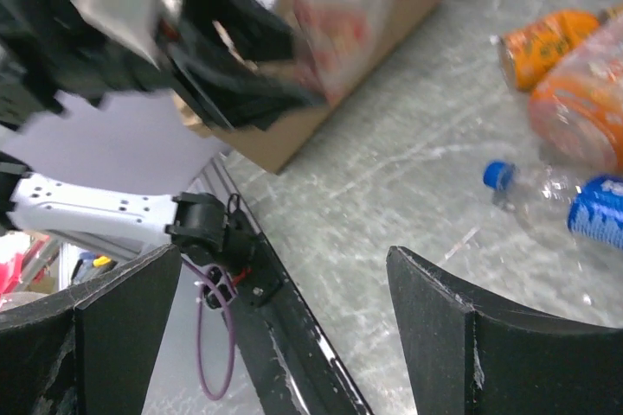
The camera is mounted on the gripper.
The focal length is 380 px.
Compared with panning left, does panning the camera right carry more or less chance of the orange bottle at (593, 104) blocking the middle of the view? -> more
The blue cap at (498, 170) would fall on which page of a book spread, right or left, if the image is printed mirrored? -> left
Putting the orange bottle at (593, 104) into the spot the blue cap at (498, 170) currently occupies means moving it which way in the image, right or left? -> left
